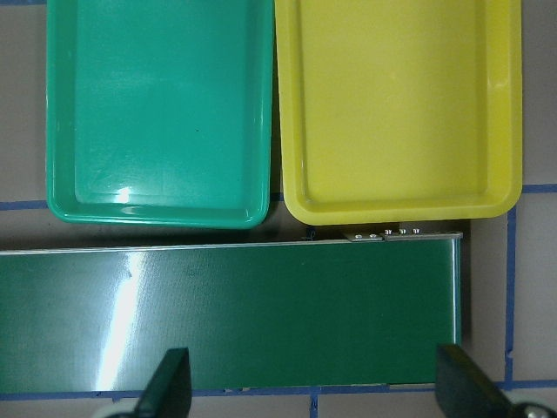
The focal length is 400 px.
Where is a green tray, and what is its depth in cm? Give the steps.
Pixel: (159, 84)
Endpoints: (47, 114), (270, 114)
Span in the image = 270 − 47 = 223 px
Real span ≈ 25.1 cm
Depth = focal length × real span ÷ span in the image = 400 × 25.1 ÷ 223 = 45.0 cm
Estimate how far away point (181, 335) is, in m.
0.421
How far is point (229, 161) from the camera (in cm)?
47.3
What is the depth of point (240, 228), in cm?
45.6
